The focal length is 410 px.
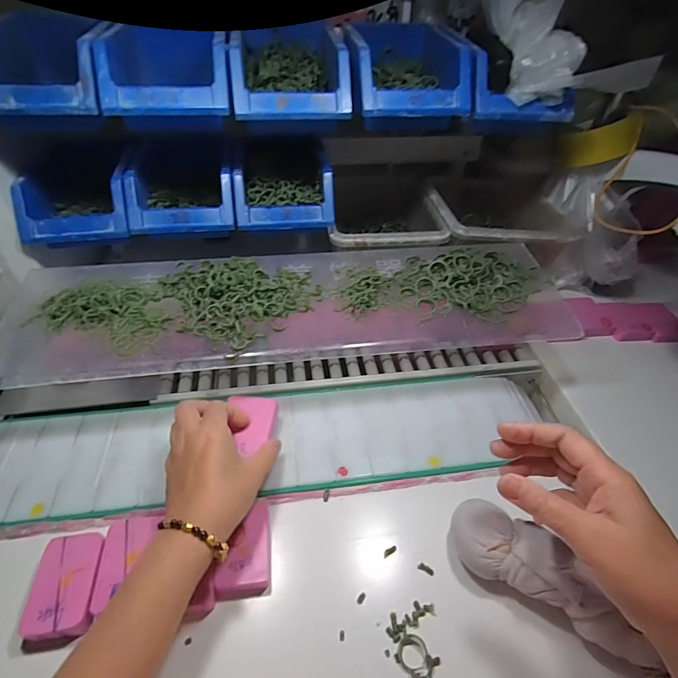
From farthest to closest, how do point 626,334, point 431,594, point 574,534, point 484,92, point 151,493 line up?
1. point 626,334
2. point 484,92
3. point 151,493
4. point 431,594
5. point 574,534

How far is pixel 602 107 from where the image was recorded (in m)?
0.573

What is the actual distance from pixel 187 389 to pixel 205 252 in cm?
36.7

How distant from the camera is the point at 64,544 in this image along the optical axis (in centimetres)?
34.7

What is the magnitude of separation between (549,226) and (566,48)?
0.852 ft

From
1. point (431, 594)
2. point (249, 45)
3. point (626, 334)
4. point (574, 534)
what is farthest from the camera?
point (626, 334)

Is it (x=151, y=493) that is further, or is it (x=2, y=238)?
(x=2, y=238)

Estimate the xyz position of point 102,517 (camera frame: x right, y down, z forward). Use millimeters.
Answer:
(-222, 168, 384)

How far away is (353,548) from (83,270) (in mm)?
428

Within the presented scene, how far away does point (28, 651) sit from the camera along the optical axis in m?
0.315

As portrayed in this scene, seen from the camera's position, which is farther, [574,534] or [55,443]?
[55,443]

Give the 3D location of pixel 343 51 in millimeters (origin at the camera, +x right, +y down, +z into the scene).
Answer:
(5, -304, 433)

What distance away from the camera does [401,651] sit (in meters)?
0.318

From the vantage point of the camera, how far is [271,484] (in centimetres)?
40.4

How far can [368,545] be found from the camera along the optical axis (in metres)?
0.371

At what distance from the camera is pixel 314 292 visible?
0.467m

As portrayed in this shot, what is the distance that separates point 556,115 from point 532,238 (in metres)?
0.149

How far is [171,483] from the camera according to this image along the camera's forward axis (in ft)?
1.099

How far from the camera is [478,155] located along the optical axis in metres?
0.665

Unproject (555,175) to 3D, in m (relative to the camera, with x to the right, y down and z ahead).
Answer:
(0.341, -0.258, 0.645)

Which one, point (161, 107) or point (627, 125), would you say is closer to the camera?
point (161, 107)

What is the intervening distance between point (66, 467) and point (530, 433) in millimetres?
432

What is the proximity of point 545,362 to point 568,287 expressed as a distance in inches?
7.55
